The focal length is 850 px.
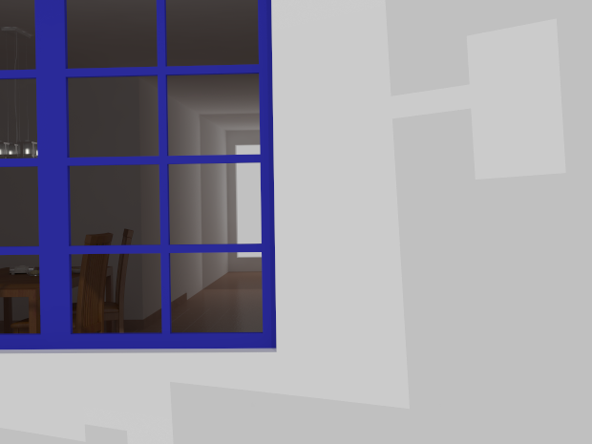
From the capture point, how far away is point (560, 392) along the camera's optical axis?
306 cm

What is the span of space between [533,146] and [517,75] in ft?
0.85

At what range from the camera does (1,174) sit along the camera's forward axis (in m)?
8.43

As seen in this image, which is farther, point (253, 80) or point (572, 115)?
point (253, 80)

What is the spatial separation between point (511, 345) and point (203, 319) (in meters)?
6.27

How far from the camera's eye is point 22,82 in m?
8.39

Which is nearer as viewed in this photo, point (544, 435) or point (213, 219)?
point (544, 435)

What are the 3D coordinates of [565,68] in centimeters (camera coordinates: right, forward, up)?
(97, 303, 55)

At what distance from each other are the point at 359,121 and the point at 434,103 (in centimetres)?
28

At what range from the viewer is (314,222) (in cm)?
309

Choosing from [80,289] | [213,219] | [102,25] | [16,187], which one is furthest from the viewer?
[213,219]

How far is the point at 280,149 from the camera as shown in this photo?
10.1ft

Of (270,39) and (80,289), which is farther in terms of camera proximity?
(80,289)

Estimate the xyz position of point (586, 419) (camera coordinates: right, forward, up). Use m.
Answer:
(1.05, 3.06, -0.71)

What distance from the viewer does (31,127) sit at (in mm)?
8398

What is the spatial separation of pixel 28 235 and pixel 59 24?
18.4 ft

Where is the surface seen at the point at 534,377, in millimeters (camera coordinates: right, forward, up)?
(859, 3065, -561)

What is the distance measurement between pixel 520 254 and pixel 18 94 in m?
6.57

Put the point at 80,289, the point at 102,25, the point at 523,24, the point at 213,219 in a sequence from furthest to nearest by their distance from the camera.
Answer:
1. the point at 213,219
2. the point at 102,25
3. the point at 80,289
4. the point at 523,24

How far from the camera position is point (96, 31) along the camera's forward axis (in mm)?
6090

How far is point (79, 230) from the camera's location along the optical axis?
840cm

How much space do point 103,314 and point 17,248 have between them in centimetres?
265

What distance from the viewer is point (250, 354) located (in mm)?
3112
